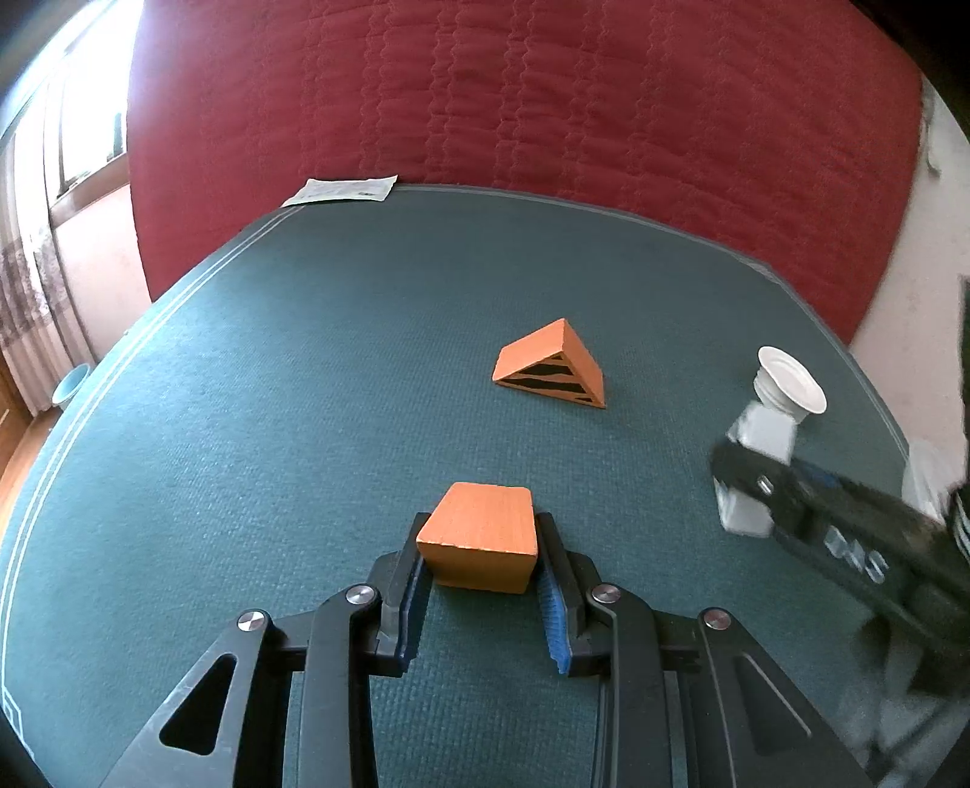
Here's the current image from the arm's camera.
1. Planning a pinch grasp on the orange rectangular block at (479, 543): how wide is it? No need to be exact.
0.03 m
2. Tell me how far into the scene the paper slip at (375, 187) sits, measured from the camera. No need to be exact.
0.45 m
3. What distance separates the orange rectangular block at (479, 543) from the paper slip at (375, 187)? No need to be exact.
0.53 m
